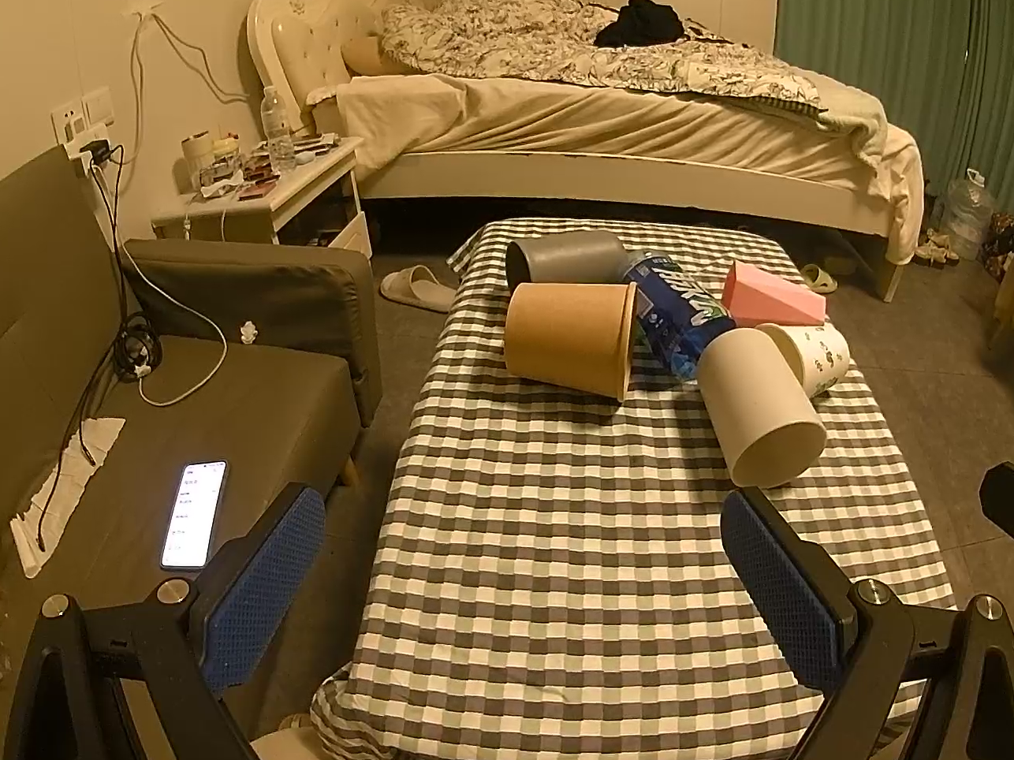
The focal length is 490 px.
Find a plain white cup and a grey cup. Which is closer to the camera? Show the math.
Plain white cup: at (761, 415), depth ~ 26.8 cm
Grey cup: at (564, 258), depth ~ 41.0 cm
Comparison: 26.8 < 41.0
Answer: plain white cup
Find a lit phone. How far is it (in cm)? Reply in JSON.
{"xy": [195, 514], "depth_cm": 48.1}
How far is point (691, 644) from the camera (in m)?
0.219
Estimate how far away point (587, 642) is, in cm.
22.5
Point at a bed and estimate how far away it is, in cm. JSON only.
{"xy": [619, 128], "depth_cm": 120.1}
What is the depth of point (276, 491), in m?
0.542
